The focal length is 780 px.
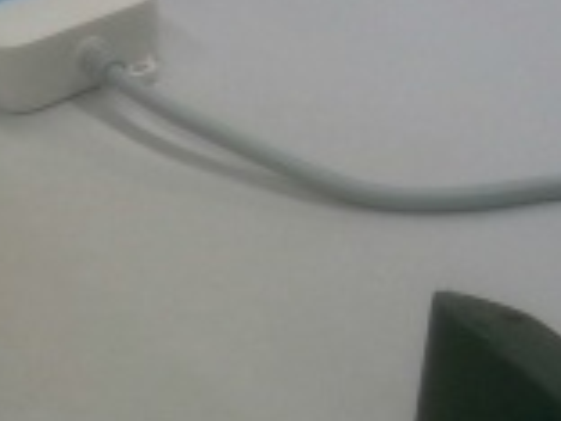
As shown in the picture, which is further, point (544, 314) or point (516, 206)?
point (516, 206)

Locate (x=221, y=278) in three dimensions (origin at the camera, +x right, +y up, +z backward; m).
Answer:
(-0.018, -0.020, -0.227)

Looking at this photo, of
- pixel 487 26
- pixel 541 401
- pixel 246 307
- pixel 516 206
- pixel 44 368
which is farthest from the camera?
pixel 487 26

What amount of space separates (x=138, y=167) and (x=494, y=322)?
0.594ft

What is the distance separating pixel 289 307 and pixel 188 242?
3.8cm

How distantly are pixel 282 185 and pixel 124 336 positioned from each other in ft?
0.26

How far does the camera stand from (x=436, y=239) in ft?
0.80

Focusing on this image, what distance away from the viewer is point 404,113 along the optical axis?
28.9cm

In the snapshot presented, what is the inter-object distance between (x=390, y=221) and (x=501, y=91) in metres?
0.08

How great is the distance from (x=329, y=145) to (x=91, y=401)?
0.12 meters

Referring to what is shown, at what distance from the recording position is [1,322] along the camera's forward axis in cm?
20.8

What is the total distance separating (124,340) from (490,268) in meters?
0.11

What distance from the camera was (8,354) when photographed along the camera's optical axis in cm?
20.0

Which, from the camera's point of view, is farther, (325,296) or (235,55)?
(235,55)

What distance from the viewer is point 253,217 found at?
0.25 metres

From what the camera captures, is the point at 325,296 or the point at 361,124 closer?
the point at 325,296

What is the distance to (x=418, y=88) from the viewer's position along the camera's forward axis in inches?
11.85

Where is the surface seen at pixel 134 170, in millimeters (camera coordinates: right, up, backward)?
(-49, 13, -259)

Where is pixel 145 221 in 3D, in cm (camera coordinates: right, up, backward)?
(-4.2, -0.3, -24.2)

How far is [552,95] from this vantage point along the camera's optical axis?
11.89 inches

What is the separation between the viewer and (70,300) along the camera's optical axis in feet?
0.71

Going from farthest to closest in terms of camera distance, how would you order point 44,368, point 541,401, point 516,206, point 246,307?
point 516,206 > point 246,307 > point 44,368 > point 541,401

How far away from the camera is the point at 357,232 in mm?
245
